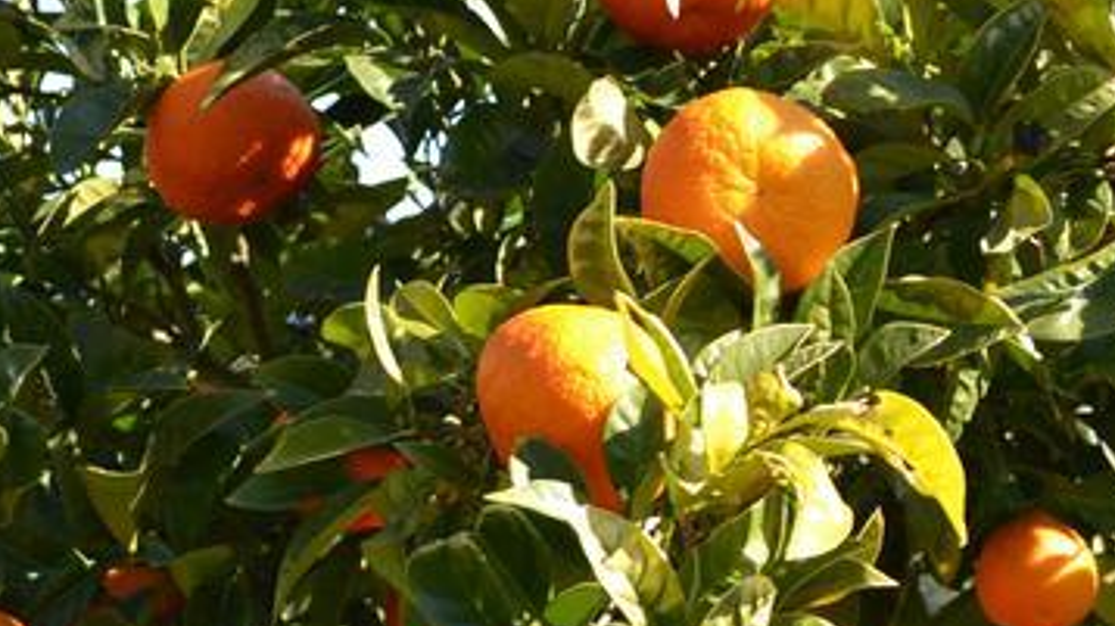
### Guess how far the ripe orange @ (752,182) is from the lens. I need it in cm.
110

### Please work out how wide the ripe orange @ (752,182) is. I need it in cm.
8

